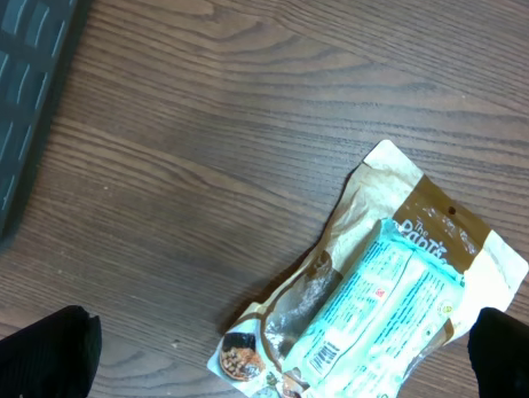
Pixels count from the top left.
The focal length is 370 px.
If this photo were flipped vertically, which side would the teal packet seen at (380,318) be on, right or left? right
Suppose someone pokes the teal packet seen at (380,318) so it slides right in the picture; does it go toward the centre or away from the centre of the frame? away from the centre
